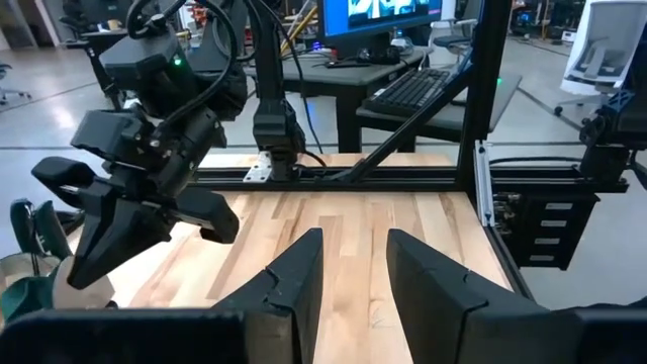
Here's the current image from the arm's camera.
Is the camera closer to the surface at x=194, y=181 than to the surface at x=141, y=271? Nope
Depth to the surface at x=148, y=165, please. Use centimetres. Use a full sentence. The image puts the surface at x=148, y=165 at a depth of 29.2 cm.
How much farther than the surface at x=480, y=199 is the surface at x=620, y=54 from the camera, in centimetres? Use a full sentence. From the viewpoint, the surface at x=620, y=54 is farther than the surface at x=480, y=199 by approximately 268.7 cm.
How far back from the lens is the surface at x=441, y=75, in centimetres? Use a full sentence. Looking through the camera, the surface at x=441, y=75 is about 111.0 cm away.
How far is the surface at x=267, y=294 from where the picture was taken, in centimetres? Use a full sentence. The scene depth at the surface at x=267, y=294 is 6.3 cm.
